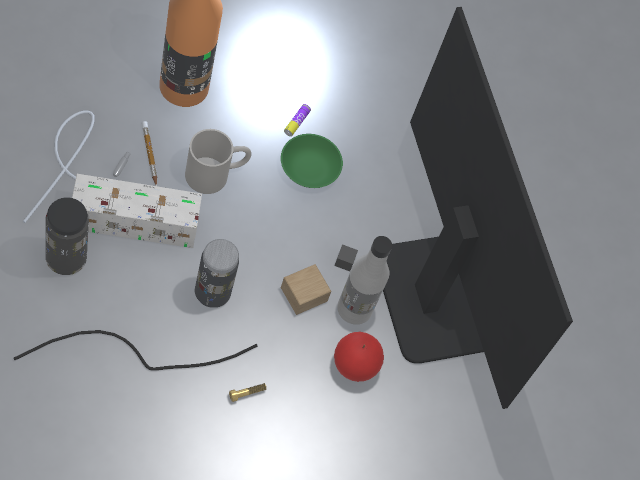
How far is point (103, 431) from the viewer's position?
2.28m

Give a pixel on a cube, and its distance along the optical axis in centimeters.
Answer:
(346, 258), 245.7 centimeters

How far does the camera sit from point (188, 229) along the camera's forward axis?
239.4cm

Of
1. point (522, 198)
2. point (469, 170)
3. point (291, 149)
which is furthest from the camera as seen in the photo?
point (291, 149)

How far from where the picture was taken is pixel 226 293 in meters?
2.37

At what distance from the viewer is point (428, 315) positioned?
2453mm

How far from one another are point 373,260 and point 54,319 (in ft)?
1.72

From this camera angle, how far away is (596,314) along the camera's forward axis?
2518 millimetres

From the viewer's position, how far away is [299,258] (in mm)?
2475

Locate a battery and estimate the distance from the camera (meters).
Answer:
(297,120), 2.581 meters

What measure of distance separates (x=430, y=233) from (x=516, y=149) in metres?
0.25

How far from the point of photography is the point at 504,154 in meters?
2.08

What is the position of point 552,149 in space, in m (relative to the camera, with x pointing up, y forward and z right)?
(0.164, 2.663, 0.421)

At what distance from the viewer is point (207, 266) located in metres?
2.29

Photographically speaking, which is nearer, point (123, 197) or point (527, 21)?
point (123, 197)

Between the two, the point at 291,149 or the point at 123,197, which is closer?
the point at 123,197

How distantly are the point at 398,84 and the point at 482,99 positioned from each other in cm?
55.4

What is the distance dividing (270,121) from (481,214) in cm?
53.7

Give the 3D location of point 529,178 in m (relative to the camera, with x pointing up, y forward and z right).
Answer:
(0.110, 2.626, 0.374)
